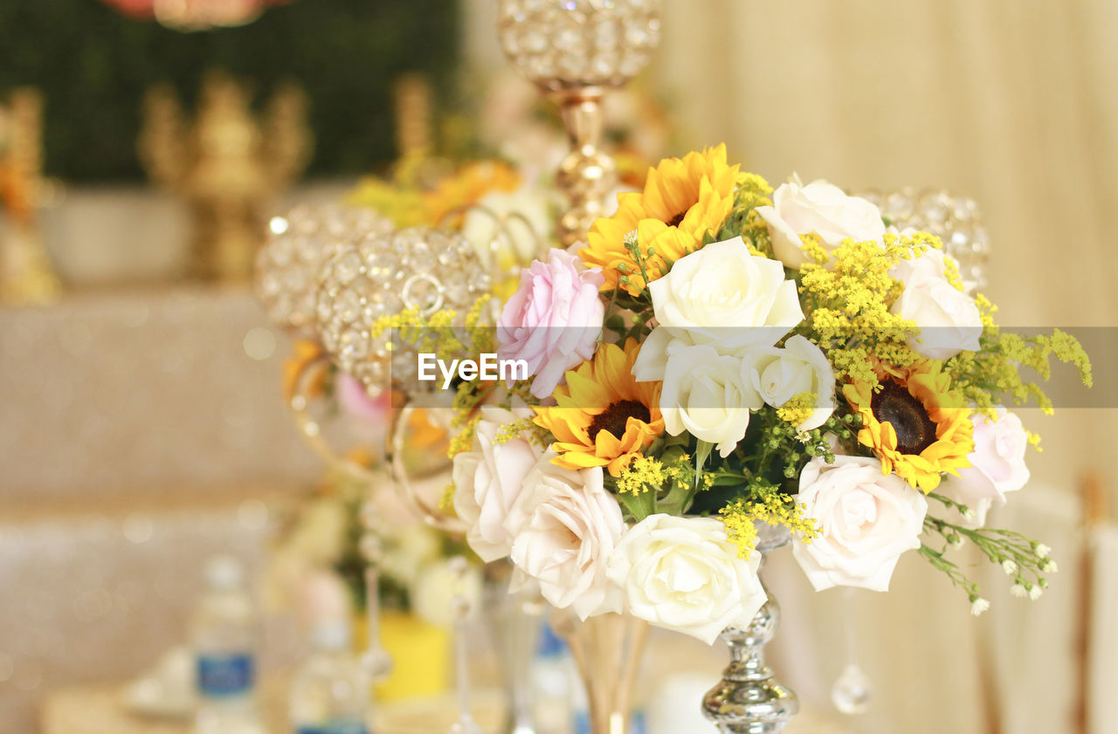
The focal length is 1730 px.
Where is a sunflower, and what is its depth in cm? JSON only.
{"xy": [663, 216], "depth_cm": 87.5}
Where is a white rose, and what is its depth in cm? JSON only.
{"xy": [718, 304], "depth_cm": 79.3}
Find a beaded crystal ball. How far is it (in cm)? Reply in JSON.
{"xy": [389, 294], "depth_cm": 96.9}
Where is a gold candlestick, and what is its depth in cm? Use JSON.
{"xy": [226, 166], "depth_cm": 274.9}
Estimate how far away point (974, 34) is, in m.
1.96
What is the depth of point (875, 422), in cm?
80.8
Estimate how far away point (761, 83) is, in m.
2.40
